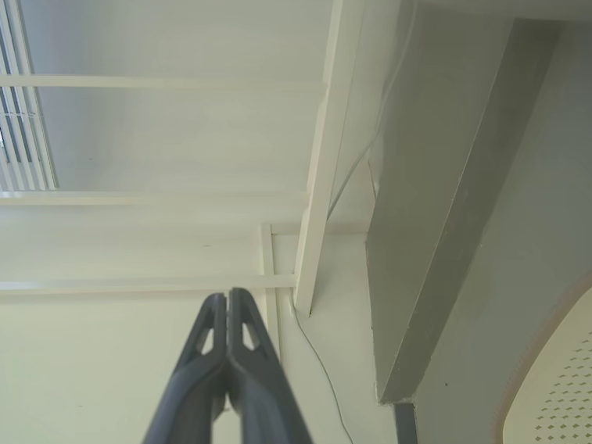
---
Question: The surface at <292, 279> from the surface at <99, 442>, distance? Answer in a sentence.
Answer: The distance of the surface at <292, 279> from the surface at <99, 442> is about 56.2 centimetres.

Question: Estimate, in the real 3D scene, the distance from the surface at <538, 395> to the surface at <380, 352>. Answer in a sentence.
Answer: Measured point to point, the surface at <538, 395> and the surface at <380, 352> are 48.1 centimetres apart.

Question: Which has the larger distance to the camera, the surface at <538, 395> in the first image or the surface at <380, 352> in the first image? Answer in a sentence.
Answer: Given the surface at <538, 395> in the first image and the surface at <380, 352> in the first image, the farther one from the lens is the surface at <380, 352> in the first image.

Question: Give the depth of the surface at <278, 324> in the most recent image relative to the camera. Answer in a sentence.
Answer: From the lens, the surface at <278, 324> in the most recent image is about 90.6 centimetres away.

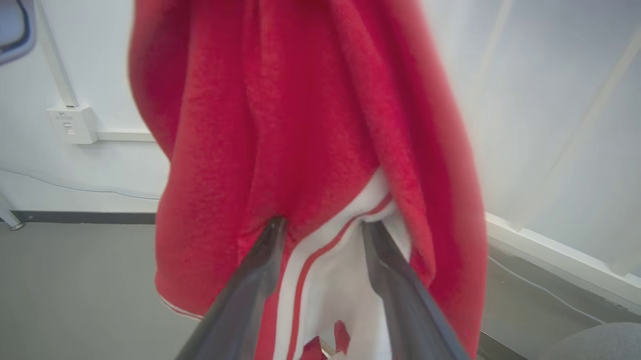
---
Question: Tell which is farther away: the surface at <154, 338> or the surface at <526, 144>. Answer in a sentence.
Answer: In terms of distance to the camera, between the surface at <154, 338> and the surface at <526, 144> the larger belongs to the surface at <526, 144>.

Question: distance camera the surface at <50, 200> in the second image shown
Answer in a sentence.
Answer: The distance from the camera to the surface at <50, 200> in the second image shown is 78.4 centimetres.

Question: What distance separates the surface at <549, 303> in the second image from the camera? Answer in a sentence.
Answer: The surface at <549, 303> in the second image appears at a camera distance of 64.3 centimetres.

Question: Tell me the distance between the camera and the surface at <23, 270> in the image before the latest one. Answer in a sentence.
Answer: The estimated depth of the surface at <23, 270> in the image before the latest one from the camera is 78.6 centimetres.

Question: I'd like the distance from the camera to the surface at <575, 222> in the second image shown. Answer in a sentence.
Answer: Relative to the camera, the surface at <575, 222> in the second image shown sits at a depth of 69.8 centimetres.

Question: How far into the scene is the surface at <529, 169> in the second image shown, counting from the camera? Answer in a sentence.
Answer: The z-distance from the camera to the surface at <529, 169> in the second image shown is 73.4 centimetres.

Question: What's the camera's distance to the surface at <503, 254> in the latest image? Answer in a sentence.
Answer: From the lens, the surface at <503, 254> in the latest image is about 74.8 centimetres away.

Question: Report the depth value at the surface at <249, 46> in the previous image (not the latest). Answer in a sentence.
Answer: The surface at <249, 46> in the previous image (not the latest) is at a depth of 93.1 centimetres.

